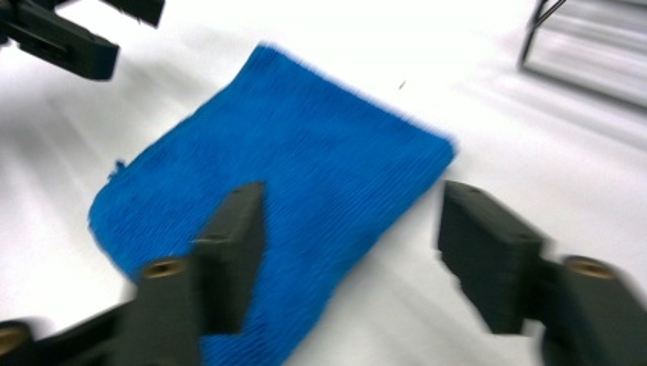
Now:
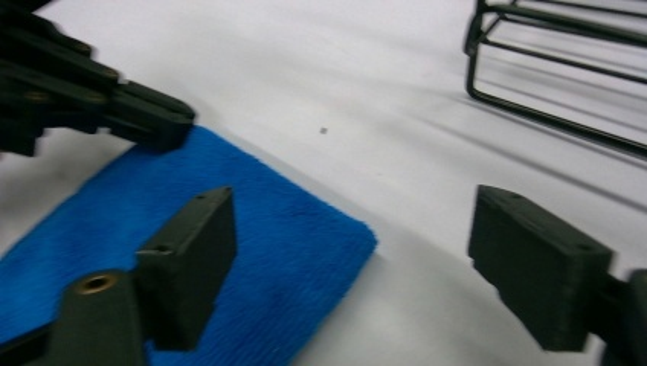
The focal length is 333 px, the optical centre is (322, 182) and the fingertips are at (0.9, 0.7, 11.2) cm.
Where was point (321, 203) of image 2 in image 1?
[404, 125]
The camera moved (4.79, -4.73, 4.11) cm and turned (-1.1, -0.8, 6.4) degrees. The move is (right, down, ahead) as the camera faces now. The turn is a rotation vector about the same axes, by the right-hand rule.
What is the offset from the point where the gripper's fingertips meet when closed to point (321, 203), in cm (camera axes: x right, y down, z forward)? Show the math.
In image 1: (404, 125)
Lens distortion: small
Corrected for the turn = (404, 125) rotated by (1.1, 0.8, -6.4) degrees = (402, 109)
Parallax in y = 109 - 203 = -94 px
Pixels from centre = 109 - 182 = -73 px
Depth = (focal length · move down - pixels from centre · move ahead) / parallax = (333 · (-4.73) - (-73) · 4.11) / (-94) = (-1575.09 - (-300.03)) / (-94) = -1275.06 / (-94) = 13.6 cm
Right of the camera = (x - centre x) · depth / focal length = (321 - 322) · 13.6 / 333 = 0.0 cm
Down from the camera = (y - centre y) · depth / focal length = (203 - 182) · 13.6 / 333 = 0.9 cm
From the fingertips = (right, down, depth) - fingertips = (0.0, 0.9, 13.6) - (0.9, 0.7, 11.2) = (-0.9, 0.2, 2.4) cm
Would the fingertips close on that exact spot? no
